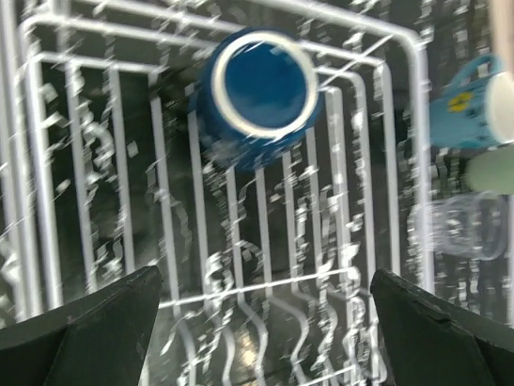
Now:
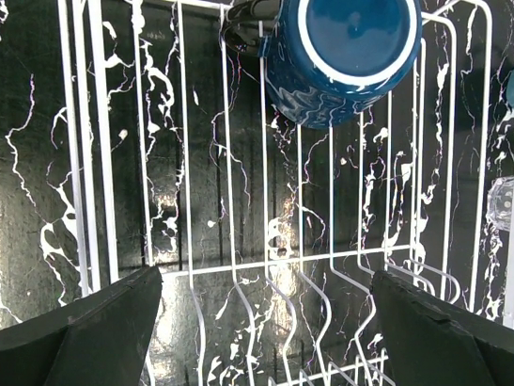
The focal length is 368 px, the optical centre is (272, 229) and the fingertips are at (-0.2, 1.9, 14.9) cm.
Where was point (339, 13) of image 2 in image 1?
[251, 77]
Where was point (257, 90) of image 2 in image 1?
[188, 141]
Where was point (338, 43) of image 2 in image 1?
[252, 103]
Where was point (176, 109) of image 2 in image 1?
[115, 160]
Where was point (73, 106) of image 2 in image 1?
[10, 164]
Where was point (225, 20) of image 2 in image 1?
[154, 82]
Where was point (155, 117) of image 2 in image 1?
[95, 168]
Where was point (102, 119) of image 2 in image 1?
[42, 173]
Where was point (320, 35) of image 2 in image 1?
[237, 96]
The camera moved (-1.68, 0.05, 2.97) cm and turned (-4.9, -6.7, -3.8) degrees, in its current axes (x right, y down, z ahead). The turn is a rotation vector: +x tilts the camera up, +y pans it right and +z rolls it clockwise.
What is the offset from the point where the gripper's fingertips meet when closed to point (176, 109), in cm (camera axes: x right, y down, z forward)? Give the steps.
Same point in image 1: (115, 160)
Lens distortion: small
Corrected for the turn = (115, 160) rotated by (4.9, 6.7, 3.8) degrees = (167, 122)
Shift in y = 122 - 109 = 13 px
Pixels from centre = 122 - 229 = -107 px
Depth = (focal length × move down - pixels from centre × move ahead) / shift = (368 × 0.05 - (-107) × 2.97) / 13 = (18.4 - (-317.79)) / 13 = 336.19 / 13 = 25.9 cm
Right of the camera = (x - centre x) × depth / focal length = (176 - 272) × 25.9 / 368 = -6.8 cm
Down from the camera = (y - centre y) × depth / focal length = (109 - 229) × 25.9 / 368 = -8.4 cm
From the fingertips = (right, down, depth) - fingertips = (-6.8, -8.4, 25.9) - (-0.2, 1.9, 14.9) = (-6.6, -10.3, 11.0) cm
Would closing now pinch that exact spot? no
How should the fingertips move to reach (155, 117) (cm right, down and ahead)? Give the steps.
Same point in image 1: (95, 168)
Lens distortion: small
Corrected for the turn = (95, 168) rotated by (4.9, 6.7, 3.8) degrees = (148, 129)
Shift in y = 129 - 117 = 12 px
Pixels from centre = 129 - 229 = -100 px
Depth = (focal length × move down - pixels from centre × move ahead) / shift = (368 × 0.05 - (-100) × 2.97) / 12 = (18.4 - (-297)) / 12 = 315.4 / 12 = 26.3 cm
Right of the camera = (x - centre x) × depth / focal length = (155 - 272) × 26.3 / 368 = -8.4 cm
Down from the camera = (y - centre y) × depth / focal length = (117 - 229) × 26.3 / 368 = -8.0 cm
From the fingertips = (right, down, depth) - fingertips = (-8.4, -8.0, 26.3) - (-0.2, 1.9, 14.9) = (-8.2, -9.9, 11.4) cm
Would closing now pinch that exact spot? no
